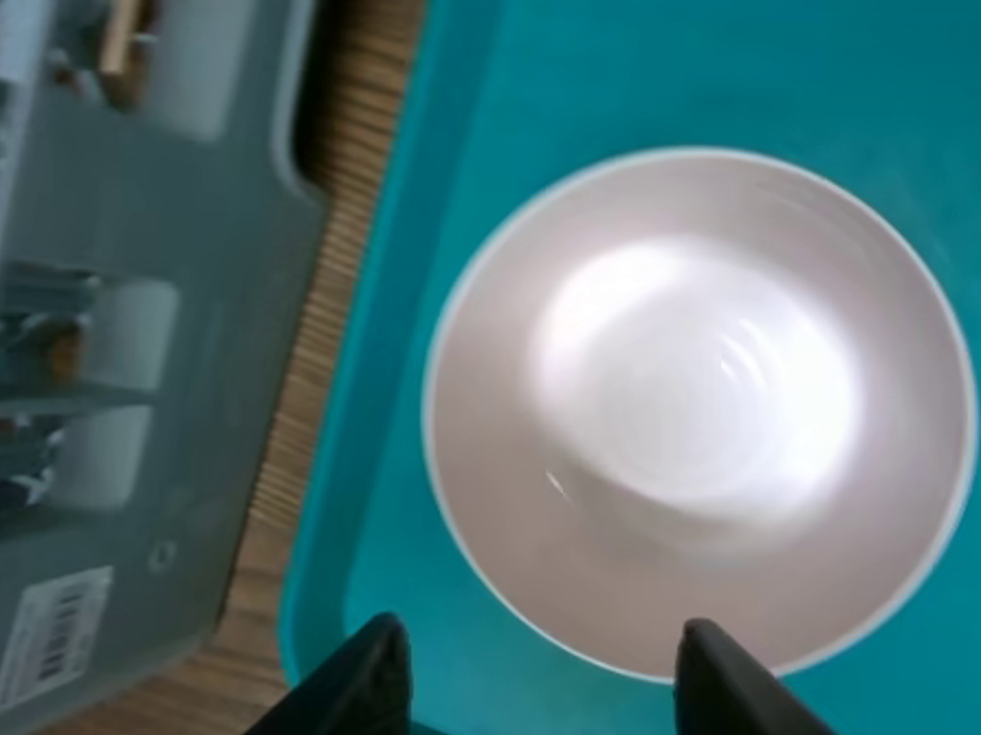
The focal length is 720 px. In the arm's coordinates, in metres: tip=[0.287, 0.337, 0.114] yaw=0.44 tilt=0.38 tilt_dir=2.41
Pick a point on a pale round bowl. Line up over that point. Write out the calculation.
Pale round bowl: pixel (700, 386)
Going straight down, the gripper lands at: (603, 482)
Error right in the image ~ 0.028 m
Error up in the image ~ 0.029 m
Image right, in the arm's axes = (cos(yaw), sin(yaw)) = (cos(0.44), sin(0.44)) = (0.905, 0.426)
Image up, in the arm's axes = (-sin(yaw), cos(yaw)) = (-0.426, 0.905)
Move = error right * image right + error up * image up = 0.028 * (0.905, 0.426) + 0.029 * (-0.426, 0.905) = (0.013, 0.038) m
Goal = tip + move = (0.287, 0.337) + (0.013, 0.038) = (0.300, 0.375) m
Length of the move = sqrt(0.013**2 + 0.038**2) = 0.040 m
Lined up before moving (within 0.02 m)? 0.040 >= 0.02, so no
